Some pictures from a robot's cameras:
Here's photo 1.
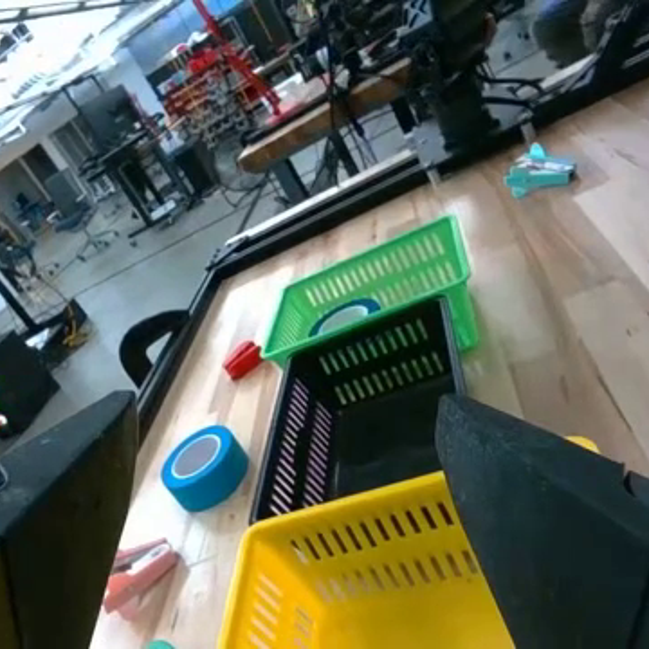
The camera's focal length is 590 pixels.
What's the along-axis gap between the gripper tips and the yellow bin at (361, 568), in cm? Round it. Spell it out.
Twelve centimetres.
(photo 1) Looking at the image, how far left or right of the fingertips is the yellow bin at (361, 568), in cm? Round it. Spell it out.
Right five centimetres.
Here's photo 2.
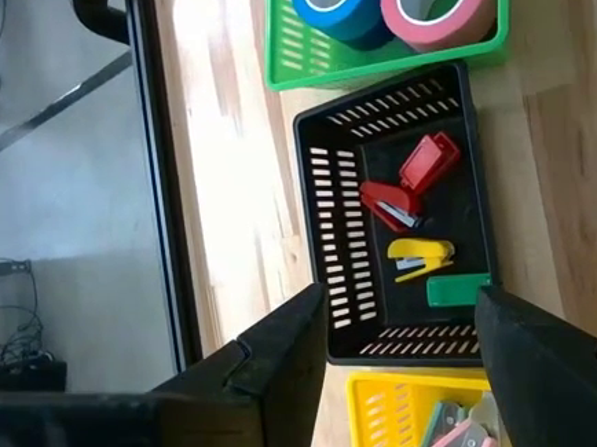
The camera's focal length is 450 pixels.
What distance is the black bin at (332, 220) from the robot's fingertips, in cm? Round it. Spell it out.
Eighteen centimetres.
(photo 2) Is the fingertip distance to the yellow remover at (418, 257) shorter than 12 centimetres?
No.
